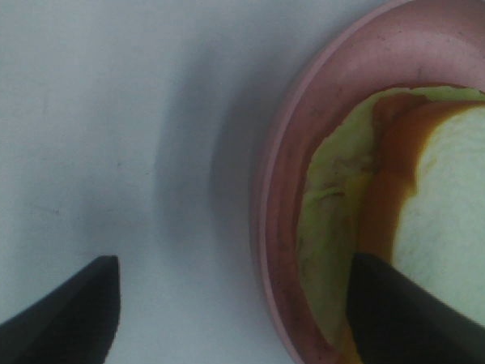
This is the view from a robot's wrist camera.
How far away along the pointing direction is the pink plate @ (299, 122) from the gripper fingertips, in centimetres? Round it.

8

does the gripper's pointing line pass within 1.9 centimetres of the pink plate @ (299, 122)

no

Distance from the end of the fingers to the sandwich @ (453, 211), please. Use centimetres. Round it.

11

